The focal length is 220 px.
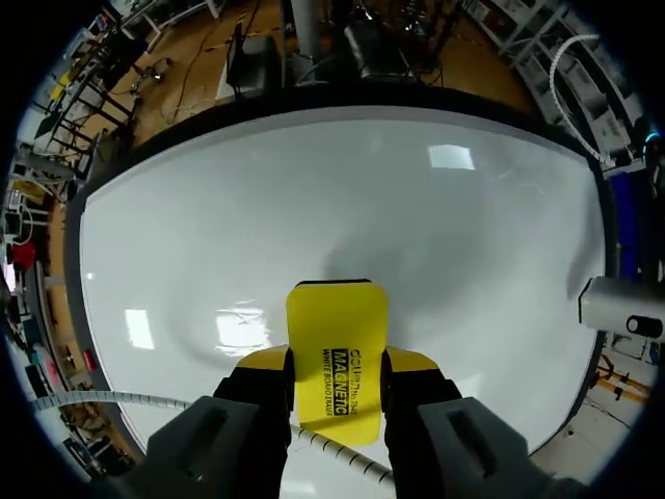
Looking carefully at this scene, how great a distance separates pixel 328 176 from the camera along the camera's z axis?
0.518ft

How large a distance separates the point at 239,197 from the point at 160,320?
14.8 centimetres

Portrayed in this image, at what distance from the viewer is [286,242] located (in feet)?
0.517

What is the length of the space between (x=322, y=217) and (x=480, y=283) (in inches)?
5.61

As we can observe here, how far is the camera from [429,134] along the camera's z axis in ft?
0.519

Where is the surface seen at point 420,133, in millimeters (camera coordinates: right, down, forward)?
(71, -104, 158)

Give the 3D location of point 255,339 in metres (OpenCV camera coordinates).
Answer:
(-0.066, 0.068, 0.157)

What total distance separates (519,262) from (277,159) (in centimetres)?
23.7

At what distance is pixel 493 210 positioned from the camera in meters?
0.158

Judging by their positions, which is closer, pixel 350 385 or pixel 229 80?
pixel 350 385

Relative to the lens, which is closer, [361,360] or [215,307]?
[361,360]

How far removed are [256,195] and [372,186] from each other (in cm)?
9.0

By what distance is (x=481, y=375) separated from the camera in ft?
0.515

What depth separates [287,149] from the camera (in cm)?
15.8

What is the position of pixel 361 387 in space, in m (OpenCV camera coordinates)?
(0.011, 0.062, 0.089)

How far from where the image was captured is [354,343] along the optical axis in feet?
0.302

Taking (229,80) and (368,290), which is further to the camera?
(229,80)

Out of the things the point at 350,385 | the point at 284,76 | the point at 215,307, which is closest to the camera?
the point at 350,385

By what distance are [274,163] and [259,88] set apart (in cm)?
75.6

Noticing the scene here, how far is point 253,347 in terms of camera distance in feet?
0.514

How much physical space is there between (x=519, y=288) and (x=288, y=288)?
0.699 ft

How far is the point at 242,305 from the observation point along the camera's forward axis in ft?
0.516

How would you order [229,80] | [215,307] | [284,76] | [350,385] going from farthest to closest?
[229,80] > [284,76] > [215,307] > [350,385]
